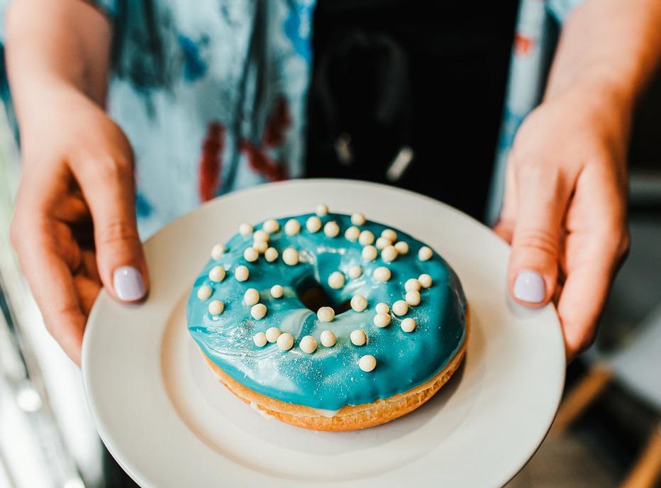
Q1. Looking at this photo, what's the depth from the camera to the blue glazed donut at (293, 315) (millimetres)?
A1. Roughly 274 mm.

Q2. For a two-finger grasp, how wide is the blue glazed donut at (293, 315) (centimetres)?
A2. About 9.3 cm, judging by the image.

